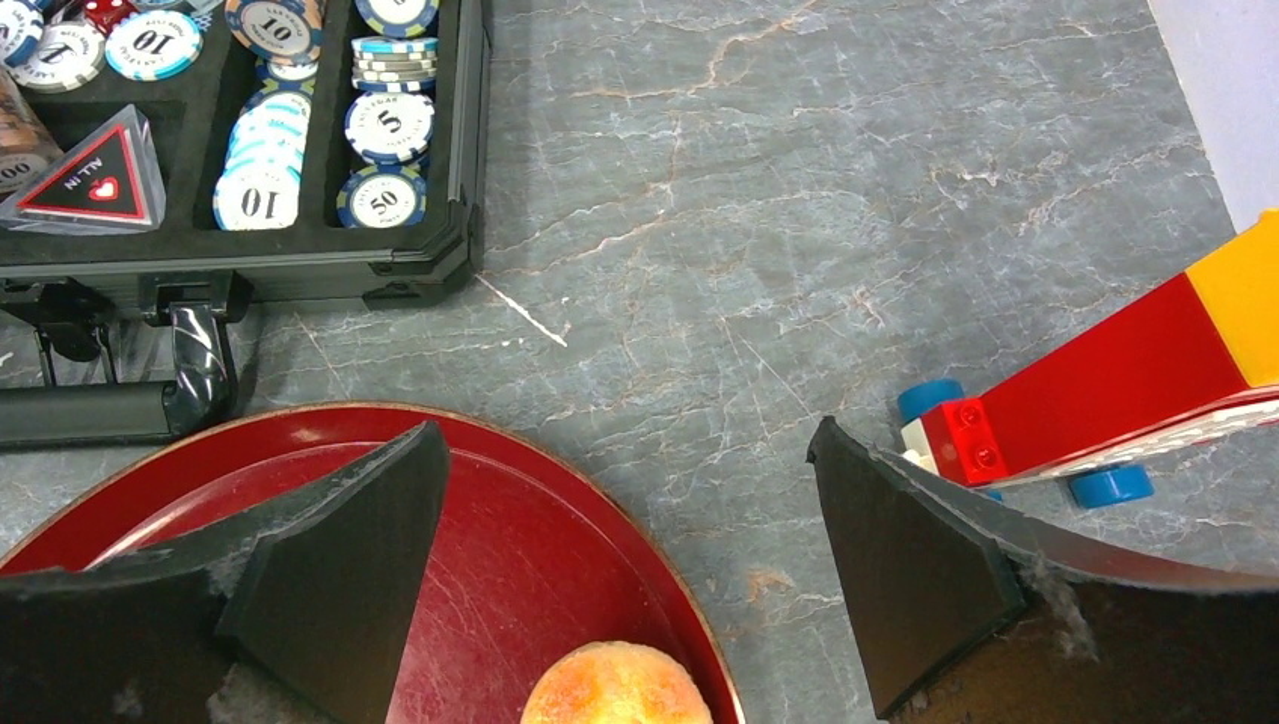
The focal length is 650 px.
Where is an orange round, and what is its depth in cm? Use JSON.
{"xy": [616, 685], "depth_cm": 21.5}
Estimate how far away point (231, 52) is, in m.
0.29
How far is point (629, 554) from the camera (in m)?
0.26
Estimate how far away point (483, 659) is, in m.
0.25
